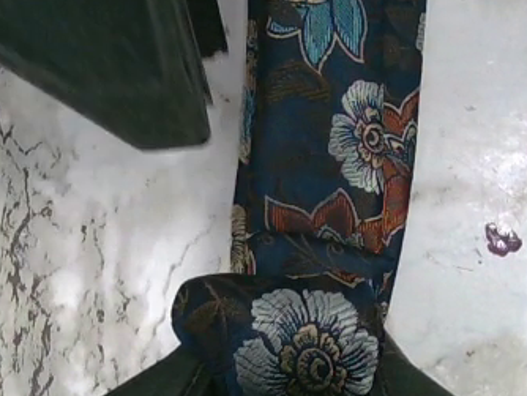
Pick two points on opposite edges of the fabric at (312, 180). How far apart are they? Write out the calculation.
Physical size ≈ 4.1 cm
Edge pixels: (239, 168), (407, 197)
Apparent size = √((407 - 239)² + (197 - 168)²) = 170 px
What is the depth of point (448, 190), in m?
0.156
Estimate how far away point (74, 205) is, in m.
0.155
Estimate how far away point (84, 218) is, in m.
0.155
